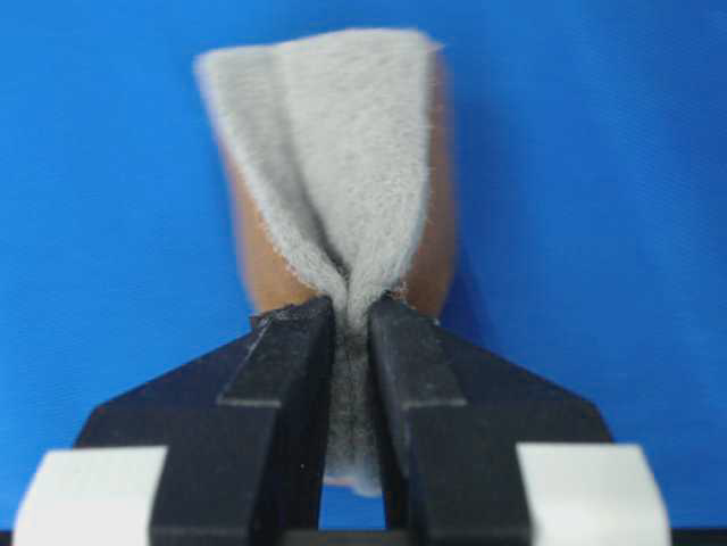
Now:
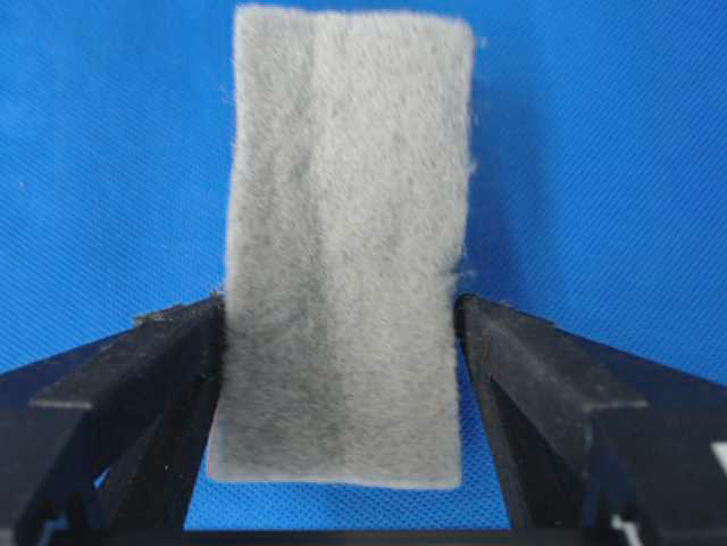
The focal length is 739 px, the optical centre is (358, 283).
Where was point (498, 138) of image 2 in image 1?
hidden
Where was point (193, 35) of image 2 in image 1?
out of view
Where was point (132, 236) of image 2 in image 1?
out of view
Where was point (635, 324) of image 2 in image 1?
hidden
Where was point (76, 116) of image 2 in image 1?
out of view
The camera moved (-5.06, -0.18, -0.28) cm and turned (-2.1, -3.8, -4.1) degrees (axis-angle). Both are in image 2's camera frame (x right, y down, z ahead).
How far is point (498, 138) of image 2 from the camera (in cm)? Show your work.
Same point in image 1: hidden, so can't triangulate
Depth ≈ 19.8 cm
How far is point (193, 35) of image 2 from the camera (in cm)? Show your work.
Same point in image 1: out of view, so can't triangulate
Depth ≈ 20.6 cm
